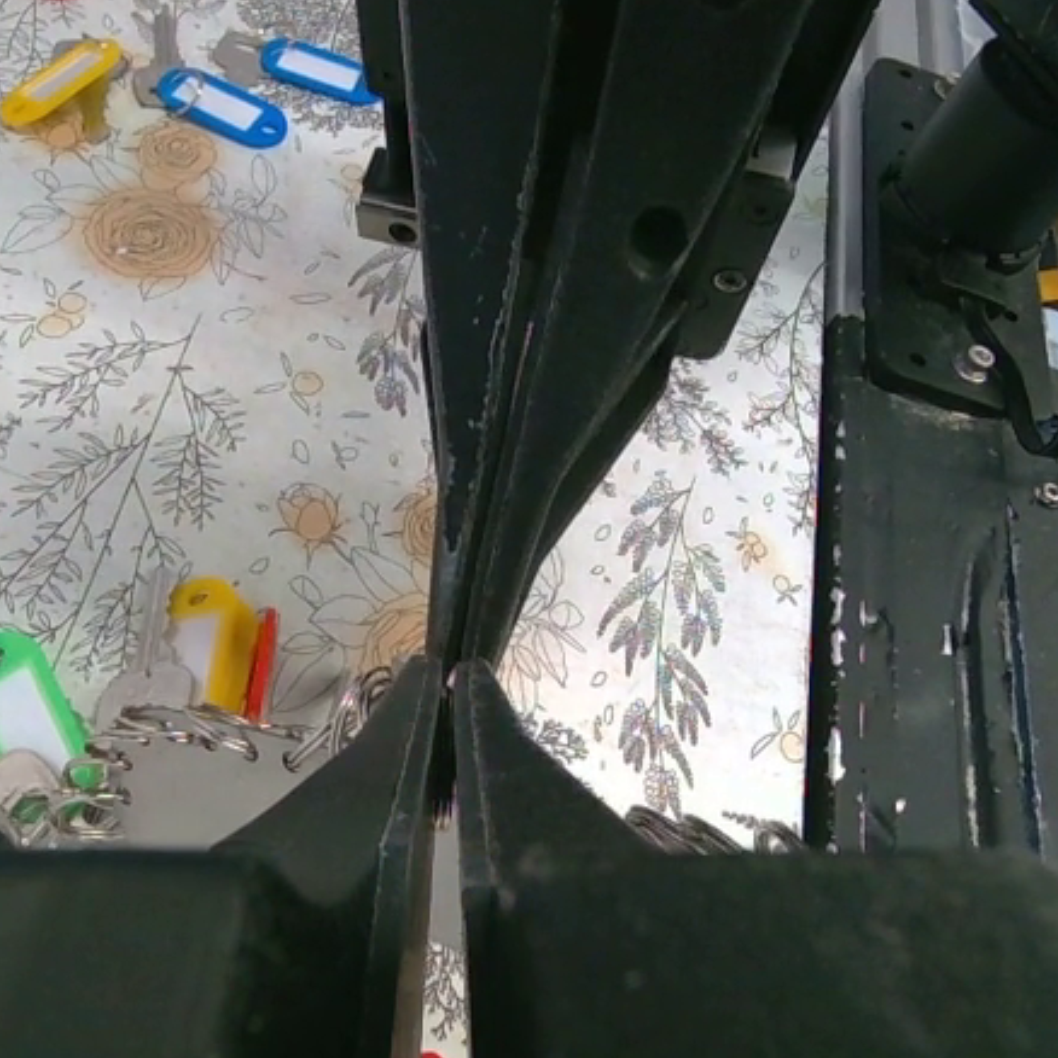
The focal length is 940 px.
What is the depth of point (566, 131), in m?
0.122
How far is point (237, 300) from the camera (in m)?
0.297
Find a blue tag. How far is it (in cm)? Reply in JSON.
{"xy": [196, 97], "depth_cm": 33.0}
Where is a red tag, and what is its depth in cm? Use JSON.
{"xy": [259, 679], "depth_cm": 23.9}
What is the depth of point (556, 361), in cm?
13.5
